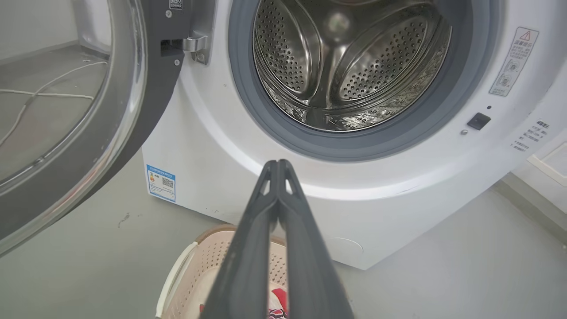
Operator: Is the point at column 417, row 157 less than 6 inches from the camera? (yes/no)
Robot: no
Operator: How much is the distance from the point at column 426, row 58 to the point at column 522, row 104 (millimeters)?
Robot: 388
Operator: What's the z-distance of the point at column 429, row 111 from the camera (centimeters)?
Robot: 32
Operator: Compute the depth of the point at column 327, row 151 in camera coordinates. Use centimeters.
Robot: 39
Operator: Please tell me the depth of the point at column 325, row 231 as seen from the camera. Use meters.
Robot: 0.51
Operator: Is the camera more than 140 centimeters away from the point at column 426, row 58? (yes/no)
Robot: no
